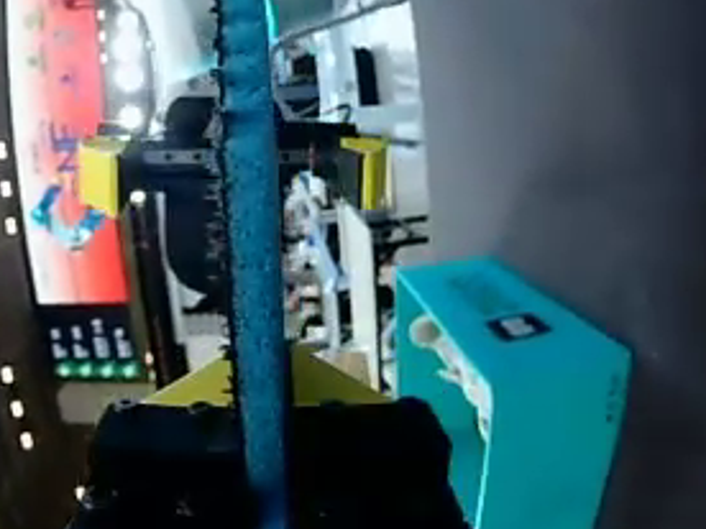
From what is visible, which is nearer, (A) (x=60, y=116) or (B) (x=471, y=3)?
(B) (x=471, y=3)

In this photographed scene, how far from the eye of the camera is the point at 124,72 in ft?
19.023

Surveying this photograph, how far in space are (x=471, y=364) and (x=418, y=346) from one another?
32.0cm

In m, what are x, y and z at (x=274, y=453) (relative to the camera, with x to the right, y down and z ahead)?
(-0.011, 0.029, 0.079)

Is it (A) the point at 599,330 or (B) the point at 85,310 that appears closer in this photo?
(A) the point at 599,330

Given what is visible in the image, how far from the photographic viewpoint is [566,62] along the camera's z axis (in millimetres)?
473

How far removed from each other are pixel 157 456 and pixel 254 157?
48 mm

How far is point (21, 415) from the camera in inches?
229.97

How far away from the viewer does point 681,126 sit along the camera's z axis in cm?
33.5

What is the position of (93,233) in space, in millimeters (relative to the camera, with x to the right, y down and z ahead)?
(-3219, -286, 6227)

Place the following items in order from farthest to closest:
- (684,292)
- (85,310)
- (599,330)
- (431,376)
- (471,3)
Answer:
1. (85,310)
2. (431,376)
3. (471,3)
4. (599,330)
5. (684,292)

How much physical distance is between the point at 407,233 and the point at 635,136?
2.051 metres

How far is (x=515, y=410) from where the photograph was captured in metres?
0.424

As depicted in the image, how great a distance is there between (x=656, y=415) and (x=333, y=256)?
3.348 metres

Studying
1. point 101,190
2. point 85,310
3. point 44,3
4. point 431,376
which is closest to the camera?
point 101,190

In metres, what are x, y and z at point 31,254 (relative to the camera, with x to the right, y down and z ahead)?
(-4.070, 0.037, 6.103)

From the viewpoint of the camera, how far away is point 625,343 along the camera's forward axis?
0.445 meters

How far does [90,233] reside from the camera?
6217mm

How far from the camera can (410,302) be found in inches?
30.03

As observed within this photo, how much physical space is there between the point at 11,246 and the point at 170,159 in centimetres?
687.1

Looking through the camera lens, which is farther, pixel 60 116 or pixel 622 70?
pixel 60 116

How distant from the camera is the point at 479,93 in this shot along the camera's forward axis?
70.7 cm

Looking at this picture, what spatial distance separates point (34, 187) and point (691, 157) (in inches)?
275.60
